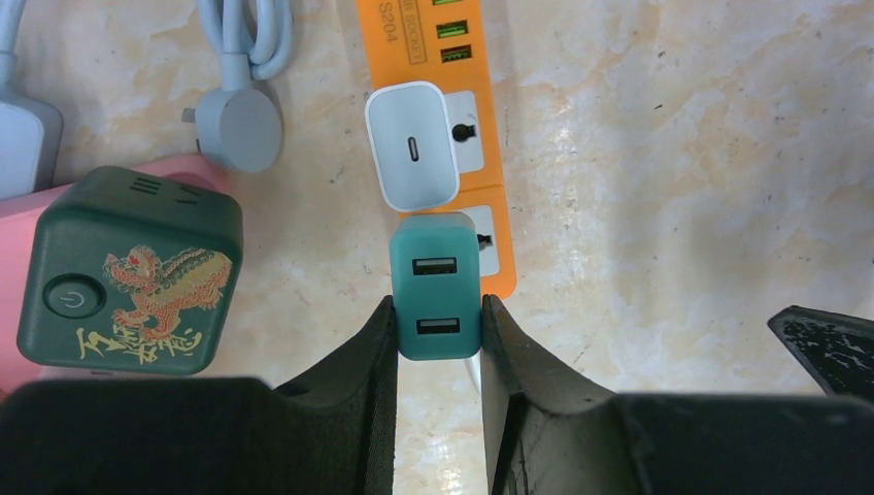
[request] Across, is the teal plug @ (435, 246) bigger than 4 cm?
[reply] No
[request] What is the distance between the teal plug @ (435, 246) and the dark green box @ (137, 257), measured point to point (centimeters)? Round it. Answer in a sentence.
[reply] Measured in 3D, the distance from the teal plug @ (435, 246) to the dark green box @ (137, 257) is 9 cm.
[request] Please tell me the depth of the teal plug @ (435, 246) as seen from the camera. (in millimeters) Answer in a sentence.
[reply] The distance between the lens and the teal plug @ (435, 246) is 125 mm.
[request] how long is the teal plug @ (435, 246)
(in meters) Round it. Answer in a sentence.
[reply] Based on the photo, the length of the teal plug @ (435, 246) is estimated at 0.04 m.
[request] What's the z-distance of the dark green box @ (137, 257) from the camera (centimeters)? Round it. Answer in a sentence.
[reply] From the viewpoint of this photo, the dark green box @ (137, 257) is 14 cm away.
